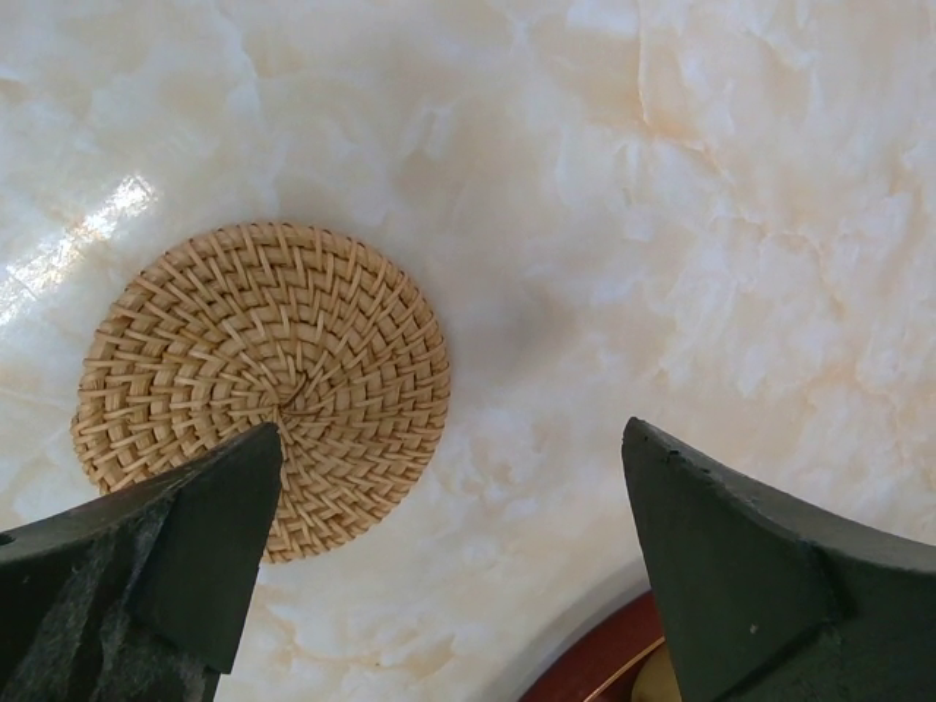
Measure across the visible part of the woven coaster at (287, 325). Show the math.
Physical span ~ 9.5 cm
Edges: (107, 315), (433, 450)
Span in the image = sqrt((433 - 107)**2 + (450 - 315)**2) = 353 px
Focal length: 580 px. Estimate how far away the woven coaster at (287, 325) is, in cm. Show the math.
Distance = focal length * physical span / span in the image = 580 * 9.5 / 353 = 15.6 cm
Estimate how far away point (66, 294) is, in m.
0.137
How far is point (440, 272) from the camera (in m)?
0.171
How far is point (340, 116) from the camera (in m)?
0.149
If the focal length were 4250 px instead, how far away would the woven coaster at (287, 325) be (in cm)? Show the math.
Distance = focal length * physical span / span in the image = 4250 * 9.5 / 353 = 114.4 cm
